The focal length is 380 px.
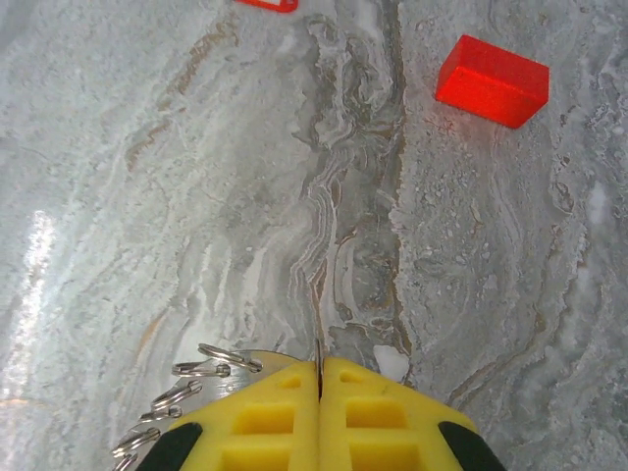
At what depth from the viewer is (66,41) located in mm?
212

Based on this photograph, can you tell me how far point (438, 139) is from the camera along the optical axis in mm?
238

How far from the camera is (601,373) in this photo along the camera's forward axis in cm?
20.5

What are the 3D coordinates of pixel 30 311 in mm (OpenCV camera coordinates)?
(-123, 33, 164)

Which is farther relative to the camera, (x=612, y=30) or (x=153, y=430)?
(x=612, y=30)

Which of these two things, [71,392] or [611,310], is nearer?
[71,392]

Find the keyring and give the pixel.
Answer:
[195, 385]

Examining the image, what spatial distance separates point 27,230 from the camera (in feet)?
0.573

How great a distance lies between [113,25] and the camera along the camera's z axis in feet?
0.729

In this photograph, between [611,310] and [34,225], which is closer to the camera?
[34,225]

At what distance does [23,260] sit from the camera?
0.558 ft

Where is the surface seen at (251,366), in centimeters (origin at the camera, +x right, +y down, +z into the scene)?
(-2.9, 5.9, 17.2)

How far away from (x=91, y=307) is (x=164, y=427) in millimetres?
61

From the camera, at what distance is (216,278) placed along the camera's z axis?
0.184 metres

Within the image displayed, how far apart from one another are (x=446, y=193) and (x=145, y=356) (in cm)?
18.0

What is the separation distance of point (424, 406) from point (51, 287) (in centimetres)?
17.0

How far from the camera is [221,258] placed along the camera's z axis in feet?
0.615

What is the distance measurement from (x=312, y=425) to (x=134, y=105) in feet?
0.662
